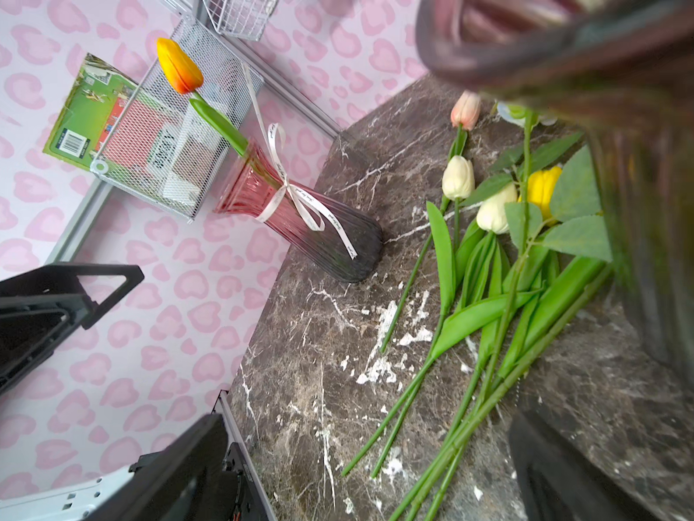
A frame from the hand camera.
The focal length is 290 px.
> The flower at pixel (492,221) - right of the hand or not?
Yes
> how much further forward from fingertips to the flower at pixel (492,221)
Approx. 19.6 centimeters
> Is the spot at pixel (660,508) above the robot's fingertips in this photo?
No
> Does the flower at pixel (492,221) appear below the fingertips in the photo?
No
